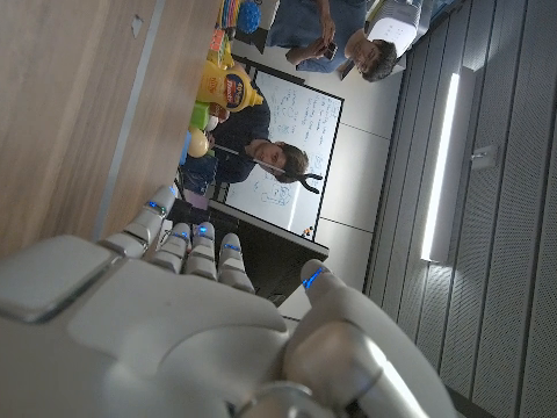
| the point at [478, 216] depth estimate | 160 centimetres |
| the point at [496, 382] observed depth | 131 centimetres |
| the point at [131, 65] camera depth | 21 centimetres |
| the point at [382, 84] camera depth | 257 centimetres |
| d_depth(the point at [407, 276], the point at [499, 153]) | 40 centimetres |
